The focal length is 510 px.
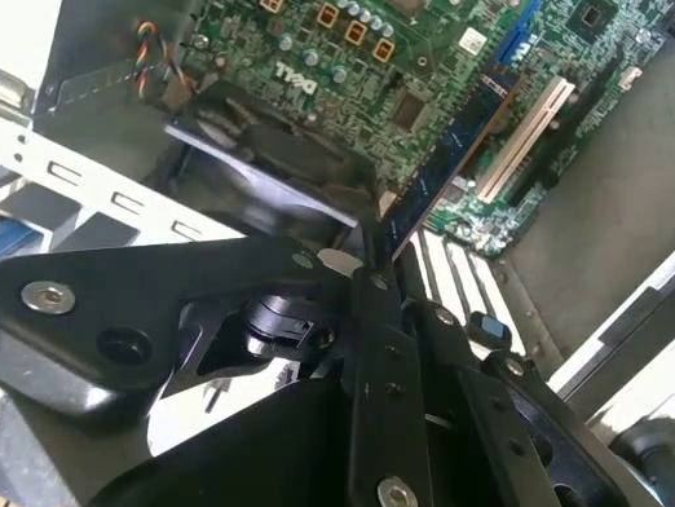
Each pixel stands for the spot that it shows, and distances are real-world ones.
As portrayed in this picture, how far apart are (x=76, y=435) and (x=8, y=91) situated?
15.9cm

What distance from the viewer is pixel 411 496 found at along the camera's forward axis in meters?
0.063

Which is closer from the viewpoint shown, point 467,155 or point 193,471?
point 193,471

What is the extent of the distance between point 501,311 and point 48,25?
25.7 cm

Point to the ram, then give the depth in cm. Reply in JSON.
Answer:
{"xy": [455, 153], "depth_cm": 14.1}

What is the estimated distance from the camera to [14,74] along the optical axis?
0.588 feet

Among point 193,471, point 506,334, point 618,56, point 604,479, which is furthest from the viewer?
point 618,56

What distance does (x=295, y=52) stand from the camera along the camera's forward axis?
30.7 centimetres

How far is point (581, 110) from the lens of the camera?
31.3cm

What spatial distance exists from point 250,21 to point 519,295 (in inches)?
9.19

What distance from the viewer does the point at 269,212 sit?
0.660 ft

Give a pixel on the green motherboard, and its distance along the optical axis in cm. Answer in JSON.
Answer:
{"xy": [340, 49], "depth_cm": 30.5}

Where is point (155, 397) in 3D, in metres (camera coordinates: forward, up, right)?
(0.070, -0.020, -0.025)

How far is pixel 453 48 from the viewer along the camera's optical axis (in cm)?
30.2

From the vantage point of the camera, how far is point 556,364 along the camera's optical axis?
10.34 inches

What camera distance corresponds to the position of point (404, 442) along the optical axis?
0.071 m

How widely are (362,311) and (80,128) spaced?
6.17 inches

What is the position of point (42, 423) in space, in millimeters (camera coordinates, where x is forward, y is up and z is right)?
(66, -22, -38)

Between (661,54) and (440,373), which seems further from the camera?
(661,54)
